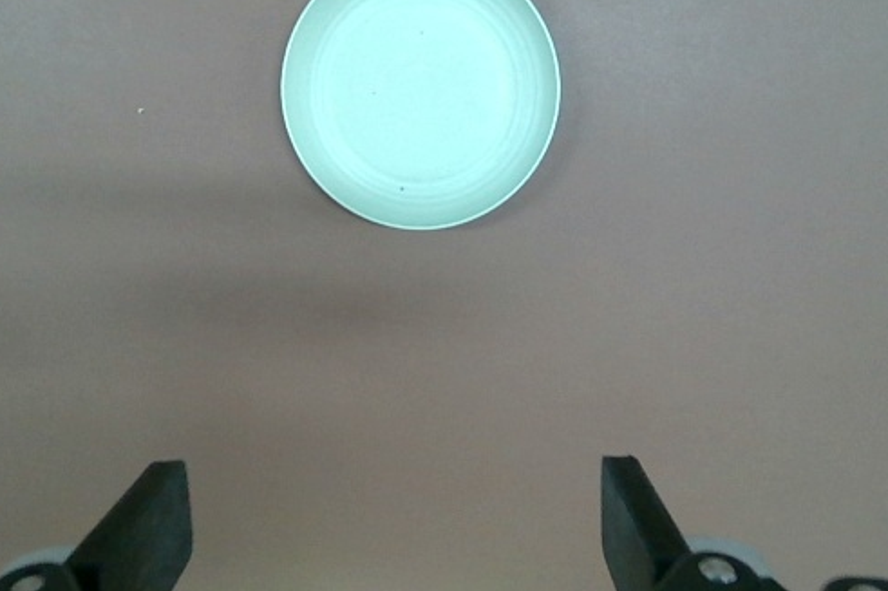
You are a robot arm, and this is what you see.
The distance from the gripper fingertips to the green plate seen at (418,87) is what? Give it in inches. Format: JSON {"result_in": 17.6}
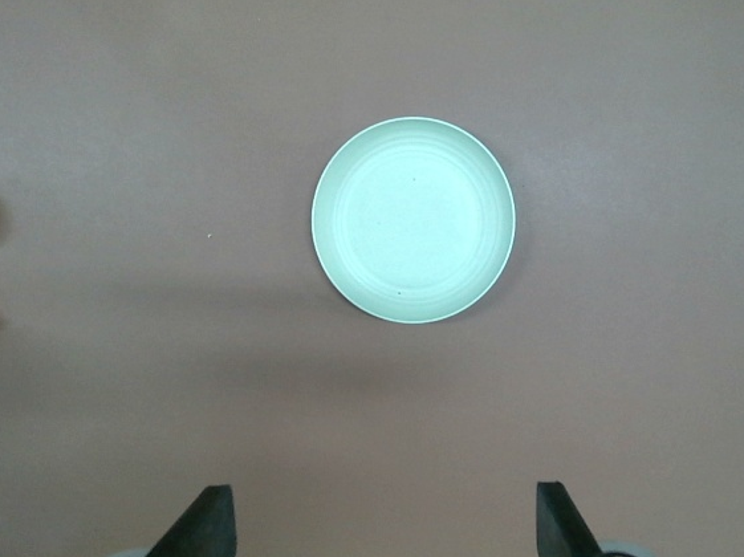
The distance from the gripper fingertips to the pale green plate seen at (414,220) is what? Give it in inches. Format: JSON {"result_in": 17.5}
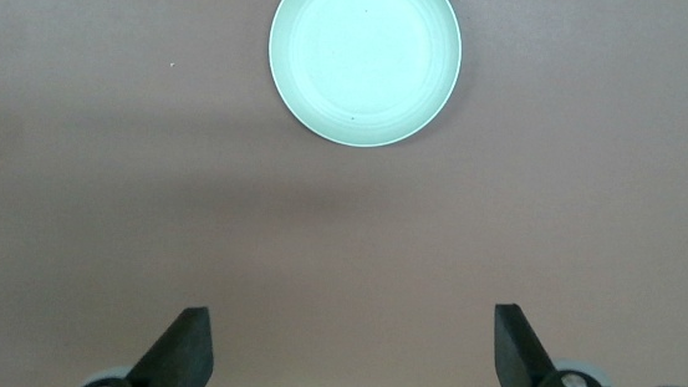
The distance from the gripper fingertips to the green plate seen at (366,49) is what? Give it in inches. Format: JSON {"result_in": 17.6}
